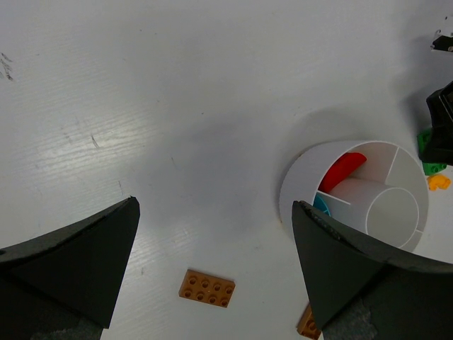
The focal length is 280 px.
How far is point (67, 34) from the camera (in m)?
0.280
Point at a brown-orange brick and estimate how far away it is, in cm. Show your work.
Location: (206, 287)
Endpoints: (203, 302), (211, 275)
Size in the image = √((211 − 203)² + (302 − 275)²) = 28 px
True size ≈ 3.5 cm
Distance = focal length × true size / size in the image = 280 × 3.5 / 28 = 35.0 cm
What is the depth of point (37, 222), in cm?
29.1
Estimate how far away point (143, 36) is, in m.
0.298
